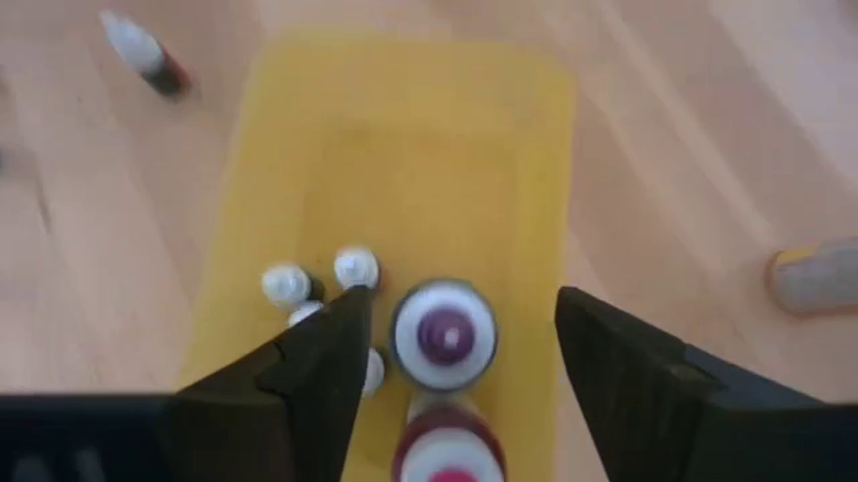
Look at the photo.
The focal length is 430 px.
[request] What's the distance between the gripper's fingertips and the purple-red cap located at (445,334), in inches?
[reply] 0.4 in
